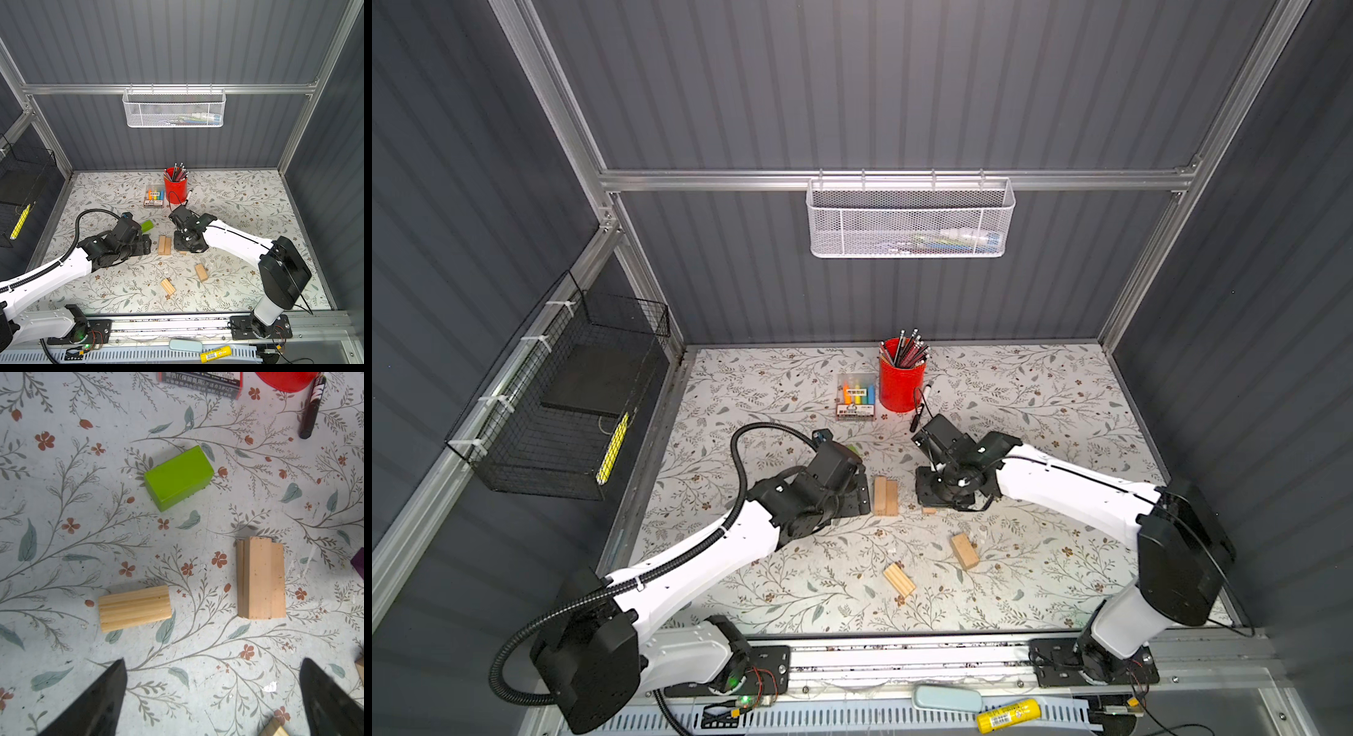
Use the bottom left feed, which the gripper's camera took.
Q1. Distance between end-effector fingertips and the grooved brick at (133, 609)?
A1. 4.5 inches

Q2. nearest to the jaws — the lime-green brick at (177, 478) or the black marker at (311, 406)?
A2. the lime-green brick

